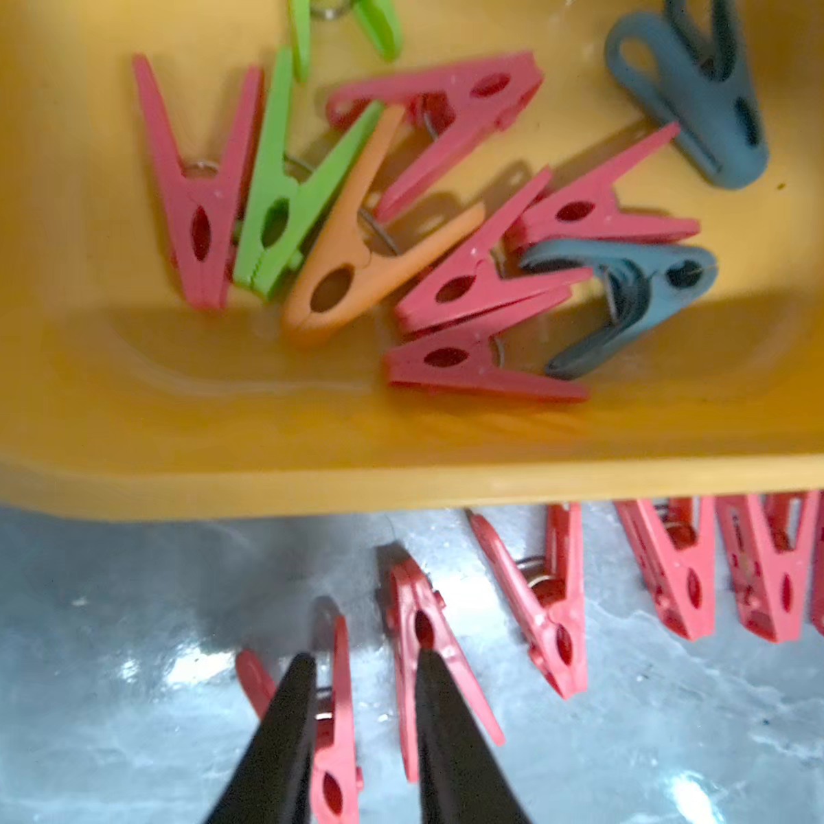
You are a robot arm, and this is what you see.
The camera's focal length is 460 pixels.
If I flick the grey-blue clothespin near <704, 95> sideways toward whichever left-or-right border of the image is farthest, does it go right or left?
Left
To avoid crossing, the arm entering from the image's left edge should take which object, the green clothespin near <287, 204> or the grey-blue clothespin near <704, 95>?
The green clothespin
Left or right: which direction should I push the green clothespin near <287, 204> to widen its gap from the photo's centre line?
Left
